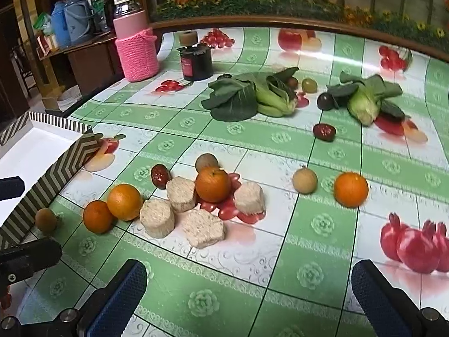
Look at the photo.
Operator: Can you tell me whether the tan round fruit at x=304, y=180 or the pink knitted jar is closer to the camera?
Robot: the tan round fruit
Operator: How much jaw opening does the tan round fruit at x=304, y=180 require? I need it in inches.
Robot: 1 in
